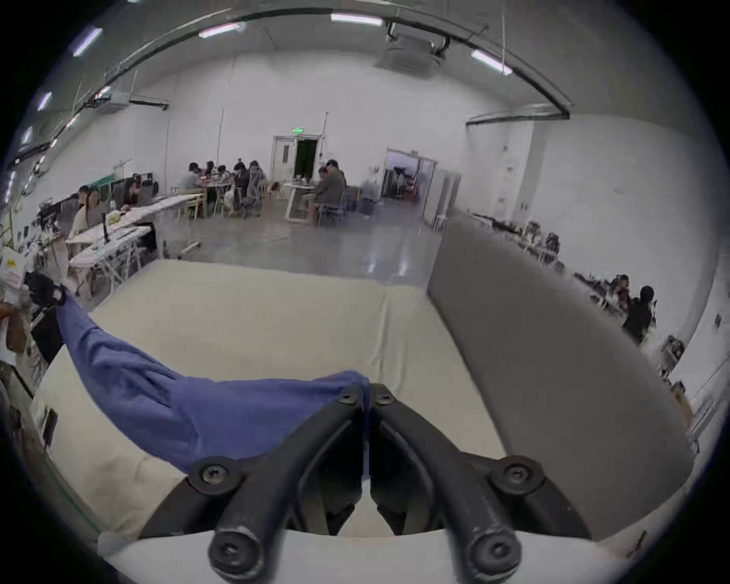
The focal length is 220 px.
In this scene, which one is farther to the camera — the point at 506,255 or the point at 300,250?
the point at 300,250

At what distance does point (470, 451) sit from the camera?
494 millimetres

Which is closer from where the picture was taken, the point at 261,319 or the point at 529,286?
the point at 529,286

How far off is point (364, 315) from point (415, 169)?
725.6cm

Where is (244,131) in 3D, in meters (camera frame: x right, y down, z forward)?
(-3.728, -4.973, 4.796)

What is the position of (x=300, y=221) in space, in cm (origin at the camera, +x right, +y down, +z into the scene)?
(-132.3, -146.9, 419.5)

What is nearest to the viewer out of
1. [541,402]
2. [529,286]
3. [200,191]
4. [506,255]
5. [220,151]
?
[541,402]

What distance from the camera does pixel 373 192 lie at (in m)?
5.936

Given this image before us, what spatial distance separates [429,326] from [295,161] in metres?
6.633

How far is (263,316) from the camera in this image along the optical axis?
0.872 m

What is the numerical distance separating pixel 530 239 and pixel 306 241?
4237 mm

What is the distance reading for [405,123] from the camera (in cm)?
524.1

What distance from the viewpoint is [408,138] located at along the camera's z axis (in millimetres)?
5503

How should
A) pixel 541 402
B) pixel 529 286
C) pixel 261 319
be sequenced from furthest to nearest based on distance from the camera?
pixel 261 319
pixel 529 286
pixel 541 402

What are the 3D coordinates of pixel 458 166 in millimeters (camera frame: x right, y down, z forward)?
(3134, -4191, 6009)

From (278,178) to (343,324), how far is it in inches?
261.07

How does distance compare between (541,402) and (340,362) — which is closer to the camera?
(541,402)

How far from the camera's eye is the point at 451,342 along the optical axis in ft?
3.094

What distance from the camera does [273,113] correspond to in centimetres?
465.8

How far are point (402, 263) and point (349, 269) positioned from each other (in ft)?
3.150

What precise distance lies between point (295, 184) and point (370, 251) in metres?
2.060

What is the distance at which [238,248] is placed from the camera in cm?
261.2

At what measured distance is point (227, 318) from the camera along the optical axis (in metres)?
0.811
